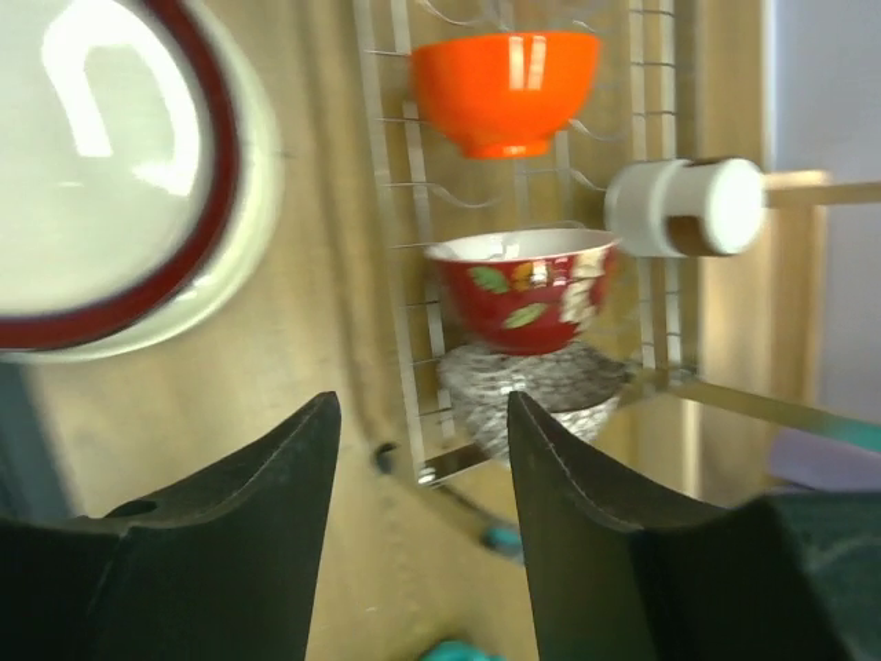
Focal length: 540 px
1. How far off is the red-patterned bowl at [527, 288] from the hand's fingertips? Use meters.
0.15 meters away.
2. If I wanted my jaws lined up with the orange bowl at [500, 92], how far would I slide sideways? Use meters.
0.04 meters to the right to line up with the orange bowl at [500, 92].
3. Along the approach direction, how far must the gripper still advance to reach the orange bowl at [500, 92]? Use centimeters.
Estimated 19 centimeters.
